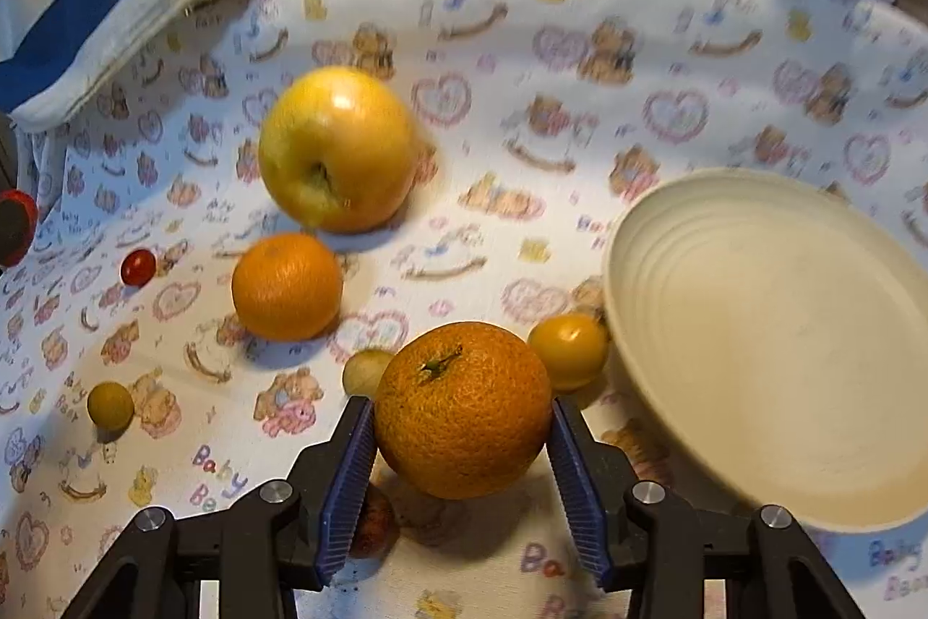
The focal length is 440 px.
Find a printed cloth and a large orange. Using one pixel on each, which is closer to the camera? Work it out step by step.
Printed cloth: at (572, 73), depth ≈ 20.8 cm
Large orange: at (463, 399), depth ≈ 10.1 cm
Depths: 10.1 < 20.8
Closer to the camera: large orange
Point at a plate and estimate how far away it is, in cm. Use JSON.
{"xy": [796, 351], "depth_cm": 14.7}
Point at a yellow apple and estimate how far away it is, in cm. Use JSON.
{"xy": [339, 144], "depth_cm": 19.5}
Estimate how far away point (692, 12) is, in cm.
16.4
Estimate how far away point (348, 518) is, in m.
0.08
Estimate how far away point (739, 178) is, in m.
0.20
